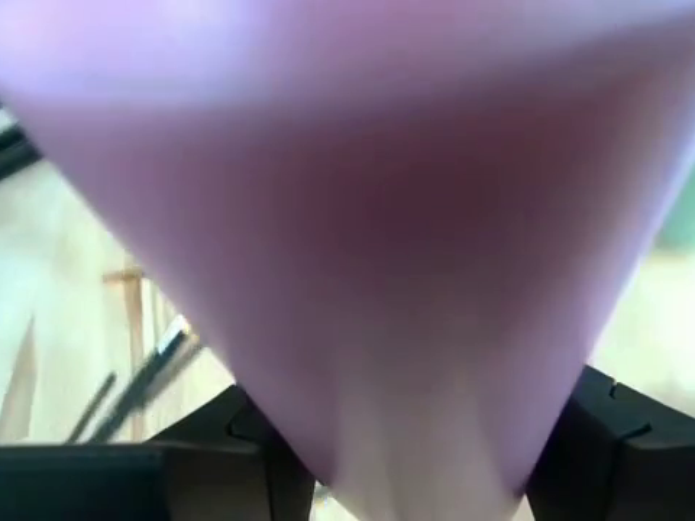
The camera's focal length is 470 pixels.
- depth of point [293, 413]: 6 cm.
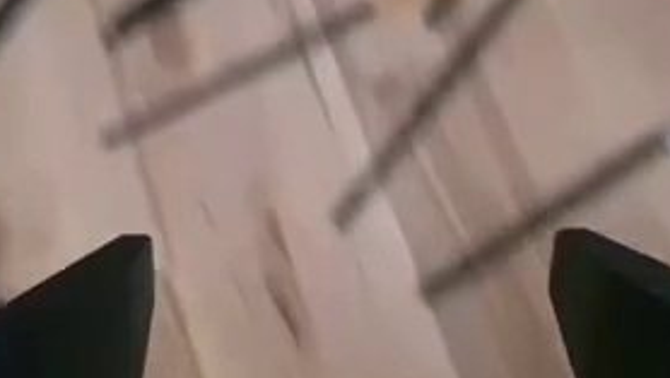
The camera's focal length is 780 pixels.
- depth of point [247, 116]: 33 cm.
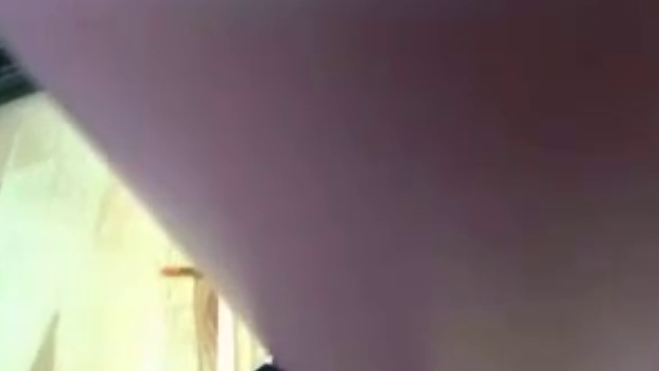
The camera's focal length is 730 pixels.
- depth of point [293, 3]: 4 cm.
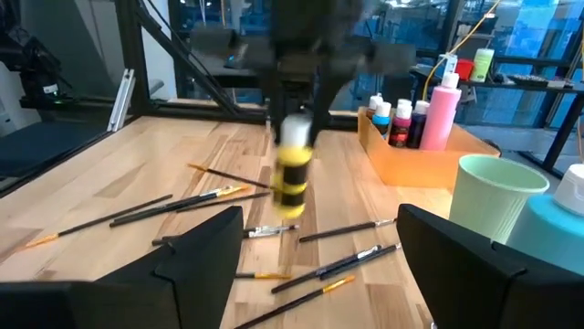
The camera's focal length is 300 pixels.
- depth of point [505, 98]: 340 cm.
